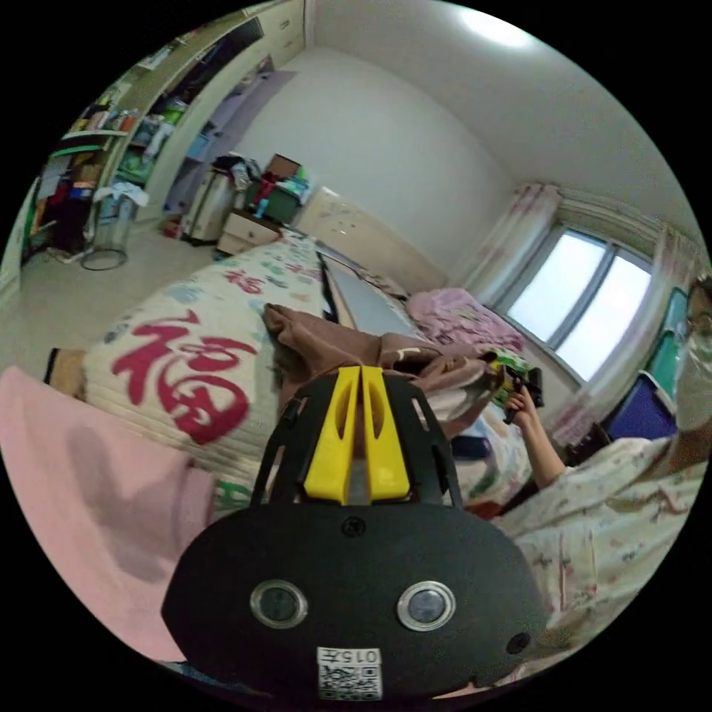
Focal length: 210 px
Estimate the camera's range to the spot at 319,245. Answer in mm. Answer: Approx. 2533 millimetres.
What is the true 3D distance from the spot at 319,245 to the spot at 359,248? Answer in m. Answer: Approx. 0.595 metres.
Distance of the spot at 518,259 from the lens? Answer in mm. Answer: Approx. 2184 millimetres.
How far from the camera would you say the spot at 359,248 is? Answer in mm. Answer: Approx. 2759 millimetres.
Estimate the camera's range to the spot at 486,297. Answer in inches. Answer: Approx. 97.4 inches.
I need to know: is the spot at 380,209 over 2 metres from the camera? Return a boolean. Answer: True
